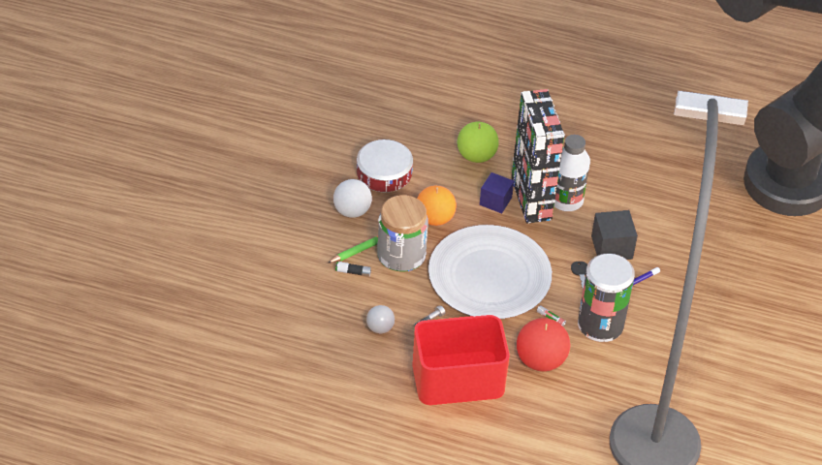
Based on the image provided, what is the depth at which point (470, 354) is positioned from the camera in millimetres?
2500

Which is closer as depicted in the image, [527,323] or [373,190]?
[527,323]

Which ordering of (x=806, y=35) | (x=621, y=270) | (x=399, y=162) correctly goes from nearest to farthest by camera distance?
(x=621, y=270) → (x=399, y=162) → (x=806, y=35)

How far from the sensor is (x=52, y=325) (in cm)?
251.0

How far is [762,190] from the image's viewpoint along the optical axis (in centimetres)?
269.1

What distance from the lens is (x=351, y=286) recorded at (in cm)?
257.8

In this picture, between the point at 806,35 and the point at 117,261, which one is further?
the point at 806,35

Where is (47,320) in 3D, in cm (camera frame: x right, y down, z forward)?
(-51.1, 12.3, 251.5)

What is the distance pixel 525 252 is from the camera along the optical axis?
2.620 m

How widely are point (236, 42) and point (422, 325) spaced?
71.1cm

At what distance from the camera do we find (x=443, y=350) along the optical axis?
2489mm

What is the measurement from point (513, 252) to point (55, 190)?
691mm

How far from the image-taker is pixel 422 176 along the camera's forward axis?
2.729 m

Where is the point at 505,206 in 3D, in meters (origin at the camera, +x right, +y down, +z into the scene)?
(0.142, -0.039, 2.688)

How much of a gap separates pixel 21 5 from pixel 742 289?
1.264 metres

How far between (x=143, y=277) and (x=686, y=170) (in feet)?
2.775

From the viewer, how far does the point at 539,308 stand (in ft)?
8.369

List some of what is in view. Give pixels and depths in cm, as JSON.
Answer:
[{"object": "ball", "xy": [352, 198], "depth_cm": 262.6}, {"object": "can", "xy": [606, 297], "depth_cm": 245.0}]
